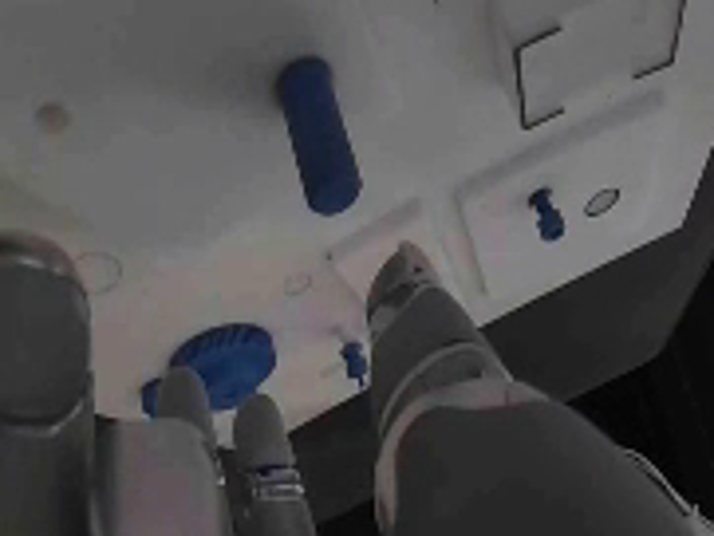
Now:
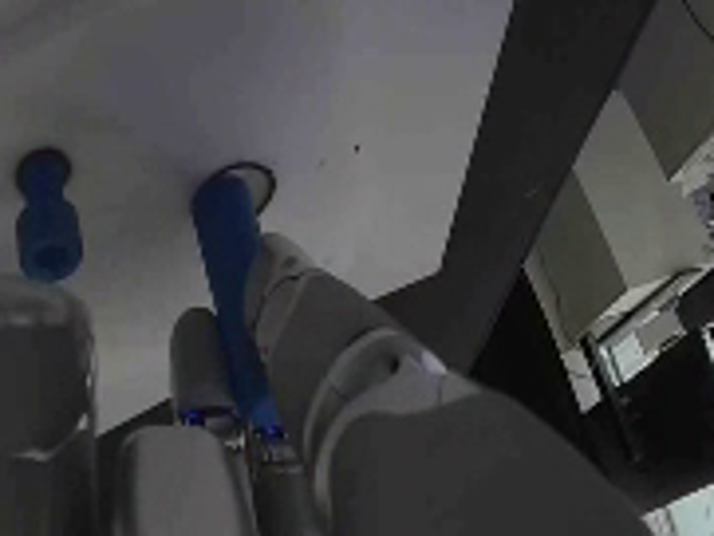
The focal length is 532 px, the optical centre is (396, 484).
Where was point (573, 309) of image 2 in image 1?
out of view
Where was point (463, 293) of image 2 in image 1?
[690, 244]
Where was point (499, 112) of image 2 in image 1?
out of view
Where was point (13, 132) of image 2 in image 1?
[536, 179]
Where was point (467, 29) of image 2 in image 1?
[705, 117]
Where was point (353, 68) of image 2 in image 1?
[656, 143]
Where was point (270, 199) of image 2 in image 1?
[614, 200]
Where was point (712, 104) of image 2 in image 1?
out of view
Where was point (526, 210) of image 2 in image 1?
out of view
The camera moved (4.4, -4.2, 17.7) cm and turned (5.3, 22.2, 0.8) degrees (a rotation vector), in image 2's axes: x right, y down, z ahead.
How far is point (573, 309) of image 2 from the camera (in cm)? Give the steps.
Same point in image 1: out of view, so can't triangulate
Depth: about 142.2 cm
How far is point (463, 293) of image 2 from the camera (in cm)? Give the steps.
Same point in image 1: (690, 244)
Lens distortion: too large to triangulate
Depth: about 29.8 cm
